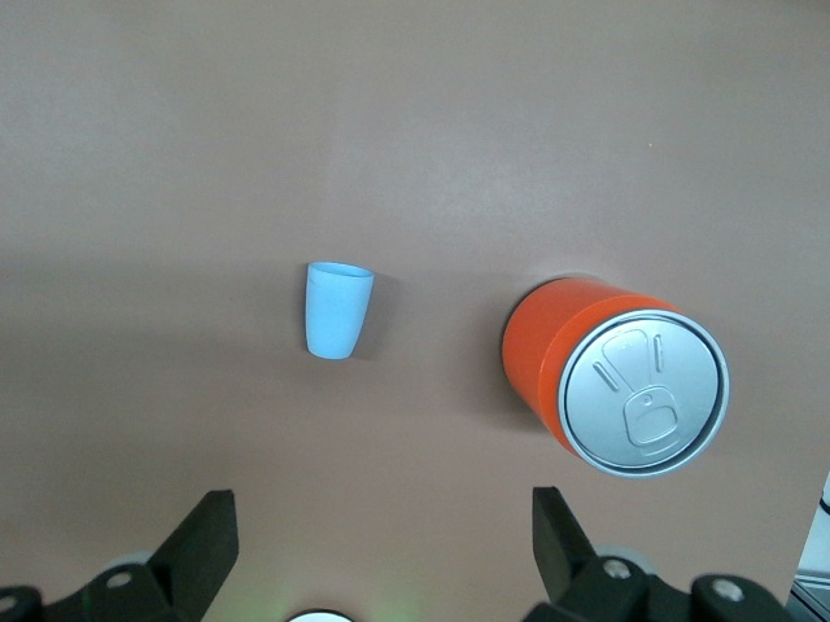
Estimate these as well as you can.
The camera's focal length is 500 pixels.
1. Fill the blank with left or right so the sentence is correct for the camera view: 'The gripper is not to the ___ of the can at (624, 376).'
Right
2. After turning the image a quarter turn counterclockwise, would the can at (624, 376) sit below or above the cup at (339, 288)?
Above
